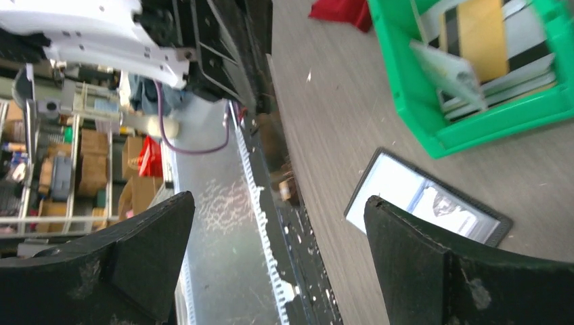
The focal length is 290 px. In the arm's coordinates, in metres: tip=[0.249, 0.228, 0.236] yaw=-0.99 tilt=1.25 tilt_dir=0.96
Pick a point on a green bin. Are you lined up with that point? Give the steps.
Green bin: at (543, 108)
Where the gripper would land if lowered straight down: (439, 213)
Offset right in the picture ≈ 0.092 m
Offset up in the picture ≈ 0.072 m
Picture right, in the arm's axes = (cos(yaw), sin(yaw)) = (cos(-0.99), sin(-0.99)) = (0.549, -0.836)
Picture up, in the arm's axes = (-sin(yaw), cos(yaw)) = (0.836, 0.549)
Move = offset right · picture right + offset up · picture up = 0.092 · (0.549, -0.836) + 0.072 · (0.836, 0.549) = (0.111, -0.037) m
Goal = tip + move = (0.249, 0.228) + (0.111, -0.037) = (0.360, 0.191) m
Length of the move = √(0.111² + (-0.037)²) = 0.117 m
Lined up (within 0.02 m)? 0.117 ≥ 0.02, so no
